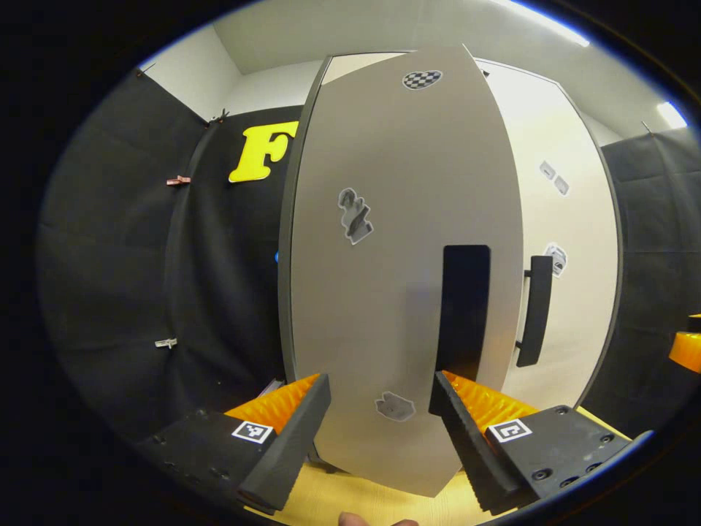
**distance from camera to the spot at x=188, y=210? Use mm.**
767

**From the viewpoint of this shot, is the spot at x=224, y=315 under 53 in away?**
yes

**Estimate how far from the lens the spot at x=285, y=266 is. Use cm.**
28.6

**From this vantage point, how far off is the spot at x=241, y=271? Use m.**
0.786

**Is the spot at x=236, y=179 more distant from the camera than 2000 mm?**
no

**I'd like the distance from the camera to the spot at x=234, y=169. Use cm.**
78.6

